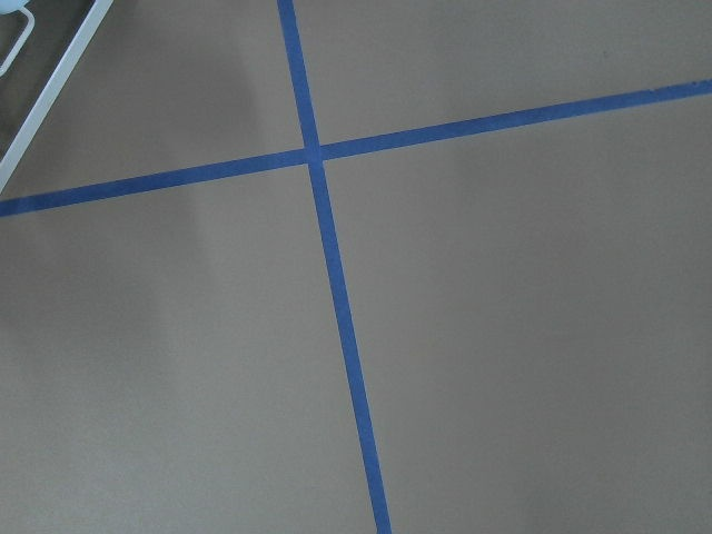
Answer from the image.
Does the gap between the lens and the spot at [397, 464] exceed 0.6 m? Reply YES or NO.
Answer: NO.
Find the distance between the spot at [636, 234] and the spot at [555, 223]. I need it in metres.
Answer: 0.059 m.
What is the distance between the camera and the spot at [126, 86], in metres?
Answer: 0.328 m.
Measure the spot at [397, 464] to the spot at [610, 238], straight line. I need it in metres.
Answer: 0.213 m.
depth of the spot at [210, 428]
I need it in metres.
Answer: 0.342 m.
need distance the spot at [126, 86] to the spot at [210, 428]
I need it in metres.
Answer: 0.228 m.
Guess how far the spot at [555, 223] is from the lens. I need it in metres.
Answer: 0.352 m.
